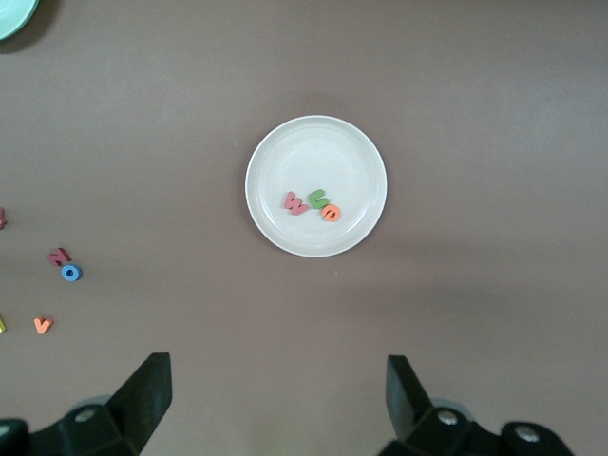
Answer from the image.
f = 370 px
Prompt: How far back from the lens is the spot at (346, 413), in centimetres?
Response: 61.6 cm

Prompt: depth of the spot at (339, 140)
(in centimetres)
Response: 51.5 cm

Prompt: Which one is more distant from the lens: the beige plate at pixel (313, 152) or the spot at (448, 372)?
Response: the spot at (448, 372)

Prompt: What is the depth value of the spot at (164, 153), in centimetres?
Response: 52.4 cm

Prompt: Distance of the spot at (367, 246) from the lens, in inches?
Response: 22.0 in

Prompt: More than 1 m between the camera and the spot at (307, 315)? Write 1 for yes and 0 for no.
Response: 0

